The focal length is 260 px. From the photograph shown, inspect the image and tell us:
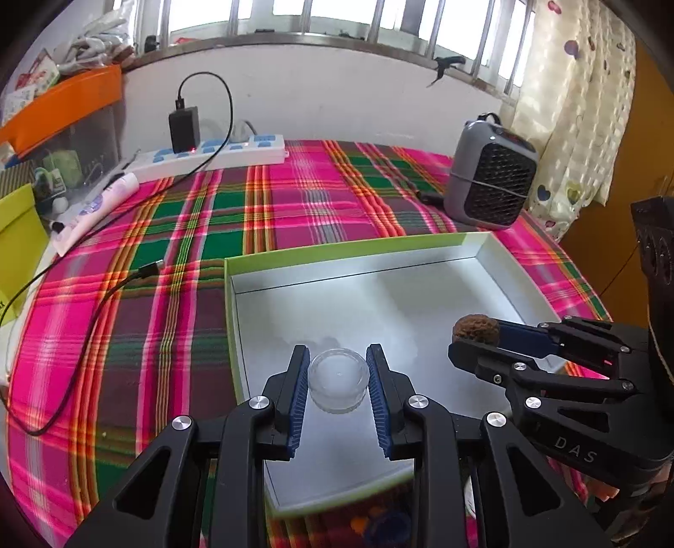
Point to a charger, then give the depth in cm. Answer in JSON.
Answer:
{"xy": [185, 130], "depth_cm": 27.2}

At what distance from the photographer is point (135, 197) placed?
0.839 feet

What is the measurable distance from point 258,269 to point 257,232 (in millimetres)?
74

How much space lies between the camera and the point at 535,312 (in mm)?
183

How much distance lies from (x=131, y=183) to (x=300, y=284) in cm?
28.3

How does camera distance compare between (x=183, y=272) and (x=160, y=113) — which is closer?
(x=183, y=272)

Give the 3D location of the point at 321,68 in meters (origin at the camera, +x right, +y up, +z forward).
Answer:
(-0.030, 0.424, 0.371)

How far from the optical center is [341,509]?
0.320 feet

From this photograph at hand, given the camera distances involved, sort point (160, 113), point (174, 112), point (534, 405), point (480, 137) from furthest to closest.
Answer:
point (160, 113) > point (174, 112) > point (480, 137) > point (534, 405)

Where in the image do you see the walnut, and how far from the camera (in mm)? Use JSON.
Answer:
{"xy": [476, 328], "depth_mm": 133}

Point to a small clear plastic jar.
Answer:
(337,380)

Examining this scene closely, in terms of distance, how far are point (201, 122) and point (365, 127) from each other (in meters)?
0.347

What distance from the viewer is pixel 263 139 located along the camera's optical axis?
33.9cm

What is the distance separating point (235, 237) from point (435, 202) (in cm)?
24.9

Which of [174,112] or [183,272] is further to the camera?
[174,112]

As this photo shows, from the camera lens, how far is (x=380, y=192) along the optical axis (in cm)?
31.2

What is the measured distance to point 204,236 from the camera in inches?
8.52

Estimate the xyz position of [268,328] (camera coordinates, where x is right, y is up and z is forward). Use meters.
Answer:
(-0.044, -0.027, 0.164)

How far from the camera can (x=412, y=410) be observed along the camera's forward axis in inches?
2.88

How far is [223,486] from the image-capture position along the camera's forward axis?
0.043 m
